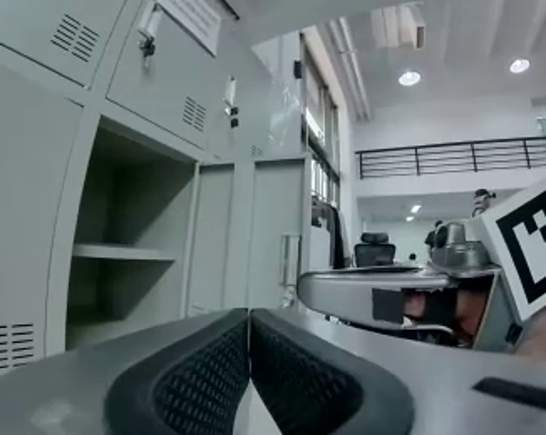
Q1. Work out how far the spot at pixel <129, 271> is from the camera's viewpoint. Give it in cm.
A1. roughly 61.1cm

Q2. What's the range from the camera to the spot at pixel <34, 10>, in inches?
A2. roughly 7.4in

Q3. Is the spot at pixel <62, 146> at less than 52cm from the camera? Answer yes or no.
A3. yes

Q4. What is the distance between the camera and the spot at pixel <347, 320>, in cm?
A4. roughly 16.4cm

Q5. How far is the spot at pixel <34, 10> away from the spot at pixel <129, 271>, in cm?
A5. roughly 60.9cm

